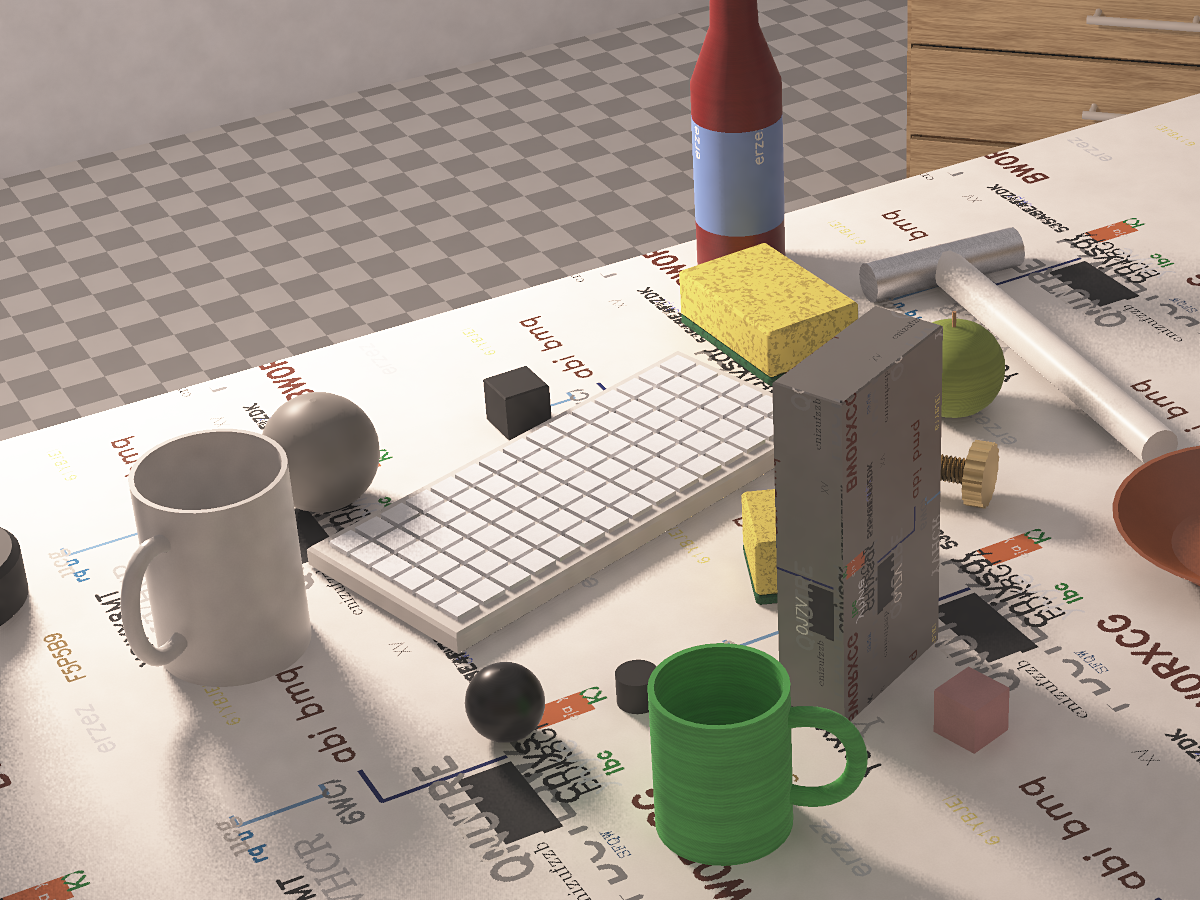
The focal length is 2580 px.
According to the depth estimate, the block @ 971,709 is 4.2 feet from the camera.
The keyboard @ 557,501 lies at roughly 4.9 feet from the camera.
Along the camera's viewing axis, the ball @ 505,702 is 4.3 feet out.
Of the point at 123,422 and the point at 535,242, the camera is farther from the point at 535,242.
